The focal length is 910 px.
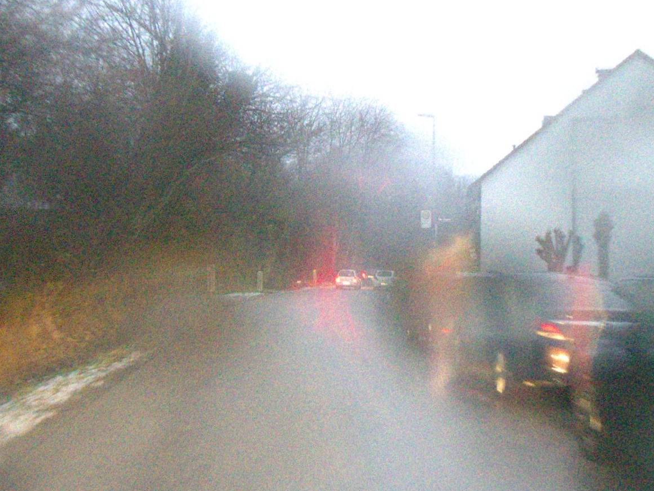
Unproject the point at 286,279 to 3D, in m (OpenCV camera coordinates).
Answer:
(-3.24, 2.66, 73.60)

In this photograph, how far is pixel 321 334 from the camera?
19.8 meters

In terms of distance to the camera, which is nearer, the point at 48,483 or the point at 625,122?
the point at 48,483

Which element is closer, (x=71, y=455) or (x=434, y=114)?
(x=71, y=455)

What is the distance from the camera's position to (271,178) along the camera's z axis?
169 ft

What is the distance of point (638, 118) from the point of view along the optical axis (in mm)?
39865

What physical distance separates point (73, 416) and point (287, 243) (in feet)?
194

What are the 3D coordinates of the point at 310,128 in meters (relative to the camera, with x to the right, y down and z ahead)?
(-0.44, -2.97, 24.42)

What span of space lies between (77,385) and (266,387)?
233cm

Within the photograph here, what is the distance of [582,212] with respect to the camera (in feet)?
131

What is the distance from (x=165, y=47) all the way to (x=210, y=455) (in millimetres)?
16453

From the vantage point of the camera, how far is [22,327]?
634 inches

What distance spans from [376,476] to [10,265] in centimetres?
1051

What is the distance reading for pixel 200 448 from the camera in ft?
23.8

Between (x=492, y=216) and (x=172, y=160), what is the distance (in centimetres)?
2080

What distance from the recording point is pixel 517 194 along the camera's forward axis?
41.5 metres

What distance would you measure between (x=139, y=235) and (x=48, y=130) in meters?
9.00

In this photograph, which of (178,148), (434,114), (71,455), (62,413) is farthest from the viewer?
(434,114)

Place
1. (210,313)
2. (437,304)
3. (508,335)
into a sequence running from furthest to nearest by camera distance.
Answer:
(210,313) > (437,304) > (508,335)

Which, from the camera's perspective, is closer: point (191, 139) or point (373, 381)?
point (373, 381)

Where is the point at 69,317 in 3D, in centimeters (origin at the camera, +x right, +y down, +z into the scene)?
(-577, 153, 2015)

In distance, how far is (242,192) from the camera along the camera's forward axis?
5006 centimetres

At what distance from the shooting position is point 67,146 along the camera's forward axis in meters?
17.3
